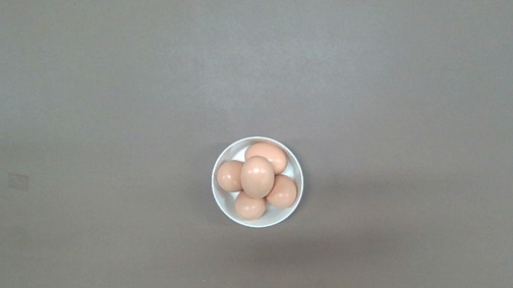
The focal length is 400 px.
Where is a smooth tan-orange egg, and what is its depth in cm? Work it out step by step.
Pixel: (282, 196)
Edge pixels: (277, 206), (290, 178)
Size in the image = sqrt((290 - 277)^2 + (206 - 178)^2) = 31 px
True size: about 4.0 cm
Distance = focal length * true size / size in the image = 400 * 4.0 / 31 = 51.6 cm
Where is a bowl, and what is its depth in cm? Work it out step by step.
Pixel: (275, 216)
Edge pixels: (257, 136), (257, 227)
Size in the image = 227 - 136 = 91 px
True size: about 12.1 cm
Distance = focal length * true size / size in the image = 400 * 12.1 / 91 = 53.2 cm
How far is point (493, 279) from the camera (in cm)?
57.9
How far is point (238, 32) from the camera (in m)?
0.521
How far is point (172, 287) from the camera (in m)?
0.594
